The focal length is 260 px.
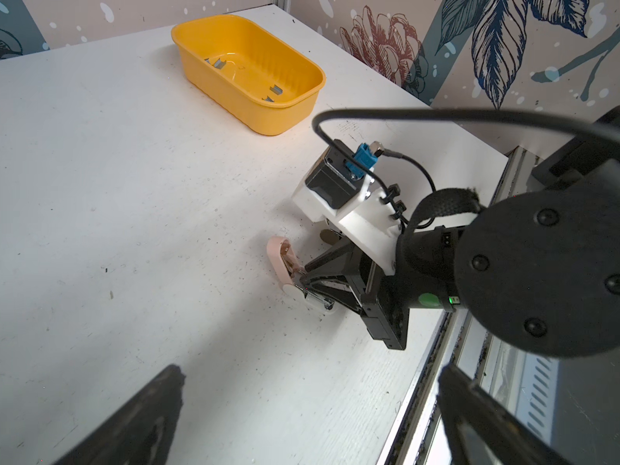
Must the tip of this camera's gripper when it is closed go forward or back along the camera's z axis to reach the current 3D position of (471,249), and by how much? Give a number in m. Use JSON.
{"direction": "forward", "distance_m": 0.017}

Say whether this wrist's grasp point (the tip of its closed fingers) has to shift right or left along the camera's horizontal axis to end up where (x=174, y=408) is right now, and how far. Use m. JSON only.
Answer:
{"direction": "left", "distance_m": 0.045}

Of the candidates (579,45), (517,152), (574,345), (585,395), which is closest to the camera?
(574,345)

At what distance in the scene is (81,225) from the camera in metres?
0.29

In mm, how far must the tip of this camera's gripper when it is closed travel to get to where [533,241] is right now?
98

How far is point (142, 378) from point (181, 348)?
0.118 ft

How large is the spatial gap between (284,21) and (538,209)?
776 mm

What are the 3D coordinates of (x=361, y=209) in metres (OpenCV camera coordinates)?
(0.036, -0.016, 0.184)

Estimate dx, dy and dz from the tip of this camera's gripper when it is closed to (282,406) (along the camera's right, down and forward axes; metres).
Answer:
(-0.024, 0.103, 0.152)

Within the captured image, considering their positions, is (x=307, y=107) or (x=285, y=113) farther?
(x=307, y=107)

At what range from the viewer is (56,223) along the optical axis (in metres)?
0.29

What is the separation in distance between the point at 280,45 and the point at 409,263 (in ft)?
1.50

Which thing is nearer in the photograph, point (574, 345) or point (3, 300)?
point (574, 345)

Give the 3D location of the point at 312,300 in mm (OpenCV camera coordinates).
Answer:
(3, 73, 305)

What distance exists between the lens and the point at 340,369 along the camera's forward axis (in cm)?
27.5

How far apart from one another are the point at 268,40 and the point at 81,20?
12.99 inches

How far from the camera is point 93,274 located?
0.27 m

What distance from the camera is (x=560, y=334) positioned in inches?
3.82

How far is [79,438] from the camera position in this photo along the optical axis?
20.7 centimetres

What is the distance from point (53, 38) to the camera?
1.438 ft

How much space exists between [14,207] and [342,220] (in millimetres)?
361

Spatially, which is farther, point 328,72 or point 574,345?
point 328,72

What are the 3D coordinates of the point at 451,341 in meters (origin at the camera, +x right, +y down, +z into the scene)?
(0.170, 0.122, 0.317)

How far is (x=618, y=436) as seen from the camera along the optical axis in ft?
0.97

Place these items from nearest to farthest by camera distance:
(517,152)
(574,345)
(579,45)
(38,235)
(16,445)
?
(574,345), (16,445), (38,235), (579,45), (517,152)

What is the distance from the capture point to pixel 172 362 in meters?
0.24

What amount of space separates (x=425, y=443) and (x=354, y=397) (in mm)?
80
